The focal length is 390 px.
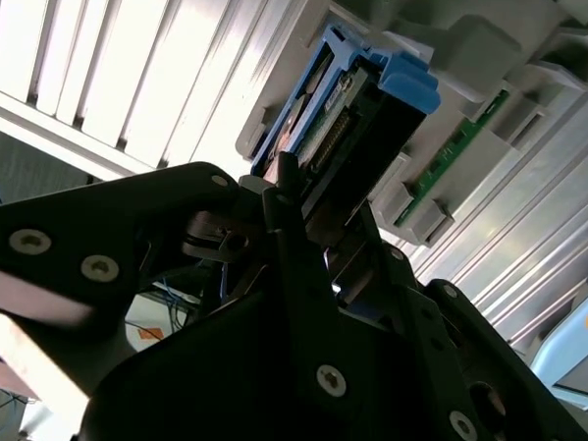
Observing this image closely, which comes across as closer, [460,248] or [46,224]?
[46,224]

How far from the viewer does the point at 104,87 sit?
0.322 m

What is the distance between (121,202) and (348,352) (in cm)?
5.8

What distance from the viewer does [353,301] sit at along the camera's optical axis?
0.404 ft

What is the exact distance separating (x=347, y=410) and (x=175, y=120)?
12.48 inches

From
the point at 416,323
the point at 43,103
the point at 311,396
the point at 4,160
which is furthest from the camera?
the point at 4,160

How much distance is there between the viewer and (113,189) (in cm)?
8.8

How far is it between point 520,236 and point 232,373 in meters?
0.396

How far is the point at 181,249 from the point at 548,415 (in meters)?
0.096

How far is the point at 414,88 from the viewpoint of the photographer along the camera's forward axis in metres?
0.109

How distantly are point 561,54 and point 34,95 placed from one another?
0.420m

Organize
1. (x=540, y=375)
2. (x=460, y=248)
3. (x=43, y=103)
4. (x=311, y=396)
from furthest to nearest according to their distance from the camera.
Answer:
(x=540, y=375) → (x=460, y=248) → (x=43, y=103) → (x=311, y=396)

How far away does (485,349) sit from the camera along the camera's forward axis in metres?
0.103

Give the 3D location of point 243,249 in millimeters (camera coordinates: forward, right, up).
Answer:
(112, -14, -9)

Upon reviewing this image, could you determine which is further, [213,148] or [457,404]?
[213,148]

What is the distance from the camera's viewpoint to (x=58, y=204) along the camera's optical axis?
0.077 metres

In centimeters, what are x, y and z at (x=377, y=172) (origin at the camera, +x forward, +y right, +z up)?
(12.3, 2.6, 1.5)

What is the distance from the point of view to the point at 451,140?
32.2 centimetres

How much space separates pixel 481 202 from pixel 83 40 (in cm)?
37.1

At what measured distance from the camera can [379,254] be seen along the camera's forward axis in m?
0.122

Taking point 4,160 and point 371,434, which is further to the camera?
point 4,160

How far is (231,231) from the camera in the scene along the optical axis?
0.109 meters

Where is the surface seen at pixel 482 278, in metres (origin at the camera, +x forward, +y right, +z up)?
(0.414, 0.200, -0.062)
